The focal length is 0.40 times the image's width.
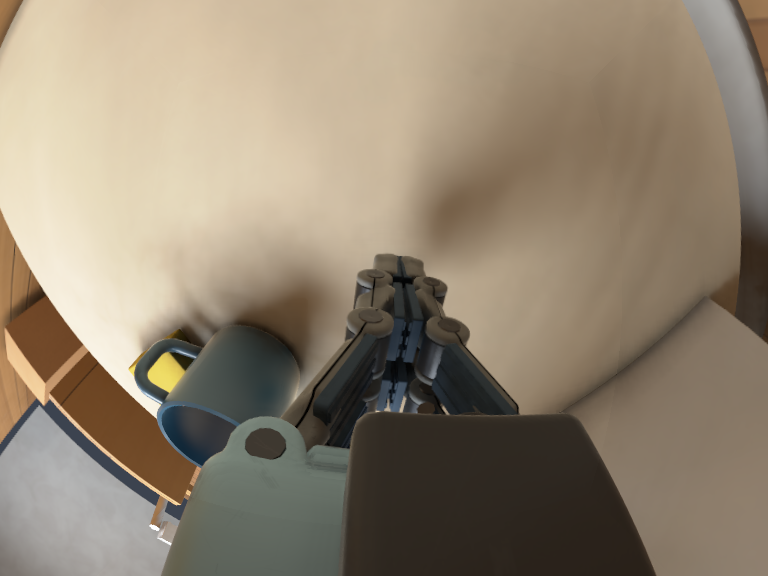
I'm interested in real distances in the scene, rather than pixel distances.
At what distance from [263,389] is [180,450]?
91 millimetres

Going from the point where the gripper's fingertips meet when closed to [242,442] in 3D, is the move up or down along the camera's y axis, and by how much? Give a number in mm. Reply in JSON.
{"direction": "down", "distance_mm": 16}

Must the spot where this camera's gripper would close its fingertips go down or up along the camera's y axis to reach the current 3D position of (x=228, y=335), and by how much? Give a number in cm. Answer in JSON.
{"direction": "down", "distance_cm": 2.4}

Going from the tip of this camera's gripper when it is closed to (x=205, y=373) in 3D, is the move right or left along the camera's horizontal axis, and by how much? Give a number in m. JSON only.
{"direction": "left", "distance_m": 0.117}

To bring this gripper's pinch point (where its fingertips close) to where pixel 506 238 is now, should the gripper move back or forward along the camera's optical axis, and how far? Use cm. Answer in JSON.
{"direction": "forward", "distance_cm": 4.5}

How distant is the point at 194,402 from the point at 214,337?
77 mm

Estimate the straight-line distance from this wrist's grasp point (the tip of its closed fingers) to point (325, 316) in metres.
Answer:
0.09

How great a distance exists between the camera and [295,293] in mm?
211

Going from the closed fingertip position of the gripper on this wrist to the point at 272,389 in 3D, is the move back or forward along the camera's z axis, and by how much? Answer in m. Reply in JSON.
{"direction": "forward", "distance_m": 0.036}

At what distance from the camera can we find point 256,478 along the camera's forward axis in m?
0.04

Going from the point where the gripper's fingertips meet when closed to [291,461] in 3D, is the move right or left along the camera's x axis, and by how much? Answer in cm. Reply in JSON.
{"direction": "left", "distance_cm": 2.0}

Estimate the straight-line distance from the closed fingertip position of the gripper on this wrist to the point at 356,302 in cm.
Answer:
2.8

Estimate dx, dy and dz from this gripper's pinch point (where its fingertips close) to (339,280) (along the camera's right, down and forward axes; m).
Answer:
(-0.035, -0.017, 0.057)

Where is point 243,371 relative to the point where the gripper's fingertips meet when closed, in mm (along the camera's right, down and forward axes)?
(-95, 42, 28)

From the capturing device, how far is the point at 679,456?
145mm

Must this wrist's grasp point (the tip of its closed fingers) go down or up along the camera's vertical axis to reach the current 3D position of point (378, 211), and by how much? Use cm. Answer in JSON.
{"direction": "up", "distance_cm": 6.0}

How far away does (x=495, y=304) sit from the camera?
0.22 m

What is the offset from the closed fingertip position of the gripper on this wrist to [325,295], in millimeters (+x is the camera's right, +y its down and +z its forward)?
(-46, -6, 62)

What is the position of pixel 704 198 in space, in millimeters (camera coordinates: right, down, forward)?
(319, -89, 170)

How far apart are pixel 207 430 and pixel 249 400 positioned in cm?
8.6
